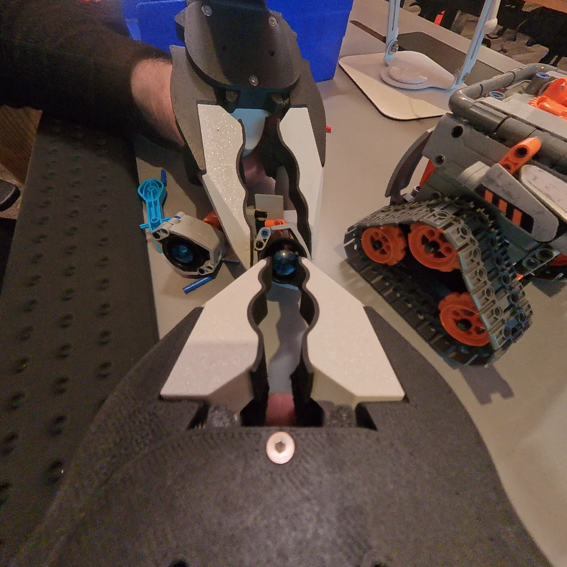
Estimate the distance that separates the spot at pixel (340, 255) and the glossy dark-blue ball at (282, 259).
=> 8.6 centimetres.
How far are the spot at pixel (399, 135) and the spot at pixel (321, 566) from each other?
=> 39.3 centimetres.
The glossy dark-blue ball at (282, 259) is how far from the camera?
=> 14.8 centimetres.
How do the spot at pixel (399, 135) and the spot at pixel (297, 163) compare, which is closer to the camera?
=> The spot at pixel (297, 163).
From the camera, how far is the spot at pixel (340, 255)?
=> 21.5 centimetres.
what depth is the spot at pixel (284, 169) at
=> 18.3 centimetres.
Nearer to camera: the spot at pixel (402, 514), or the spot at pixel (70, 444)?
=> The spot at pixel (402, 514).
Please estimate how far the spot at pixel (402, 514) lies from the spot at pixel (284, 169).
=> 19.2 centimetres.
